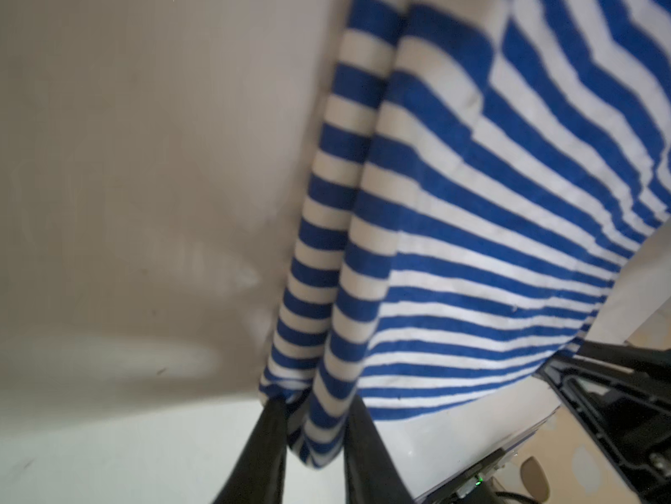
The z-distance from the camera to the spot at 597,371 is 196 mm.
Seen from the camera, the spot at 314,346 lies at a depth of 78 mm.
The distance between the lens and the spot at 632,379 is 190 mm.
